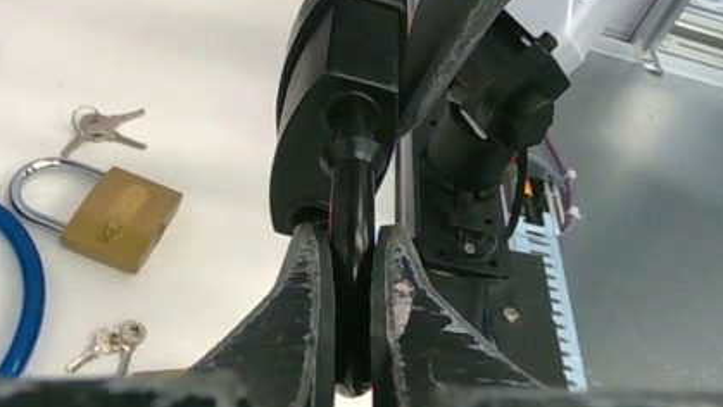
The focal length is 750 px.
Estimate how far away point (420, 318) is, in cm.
9.5
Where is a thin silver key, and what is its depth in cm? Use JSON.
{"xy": [106, 342], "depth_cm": 41.4}
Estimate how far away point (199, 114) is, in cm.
56.7
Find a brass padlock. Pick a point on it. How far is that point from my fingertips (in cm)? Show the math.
Where the fingertips would meet: at (359, 239), depth: about 14.9 cm
Brass padlock: at (116, 228), depth: about 45.4 cm
Ahead = object depth - fingertip depth = 45.4 - 14.9 = 30.5 cm
Right of the fingertips: about -15.2 cm
Down from the fingertips: about 3.2 cm
Distance = sqrt(ahead^2 + right^2 + down^2) = sqrt(30.5^2 + (-15.2)^2 + 3.2^2) = 34.2 cm
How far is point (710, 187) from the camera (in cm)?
70.1
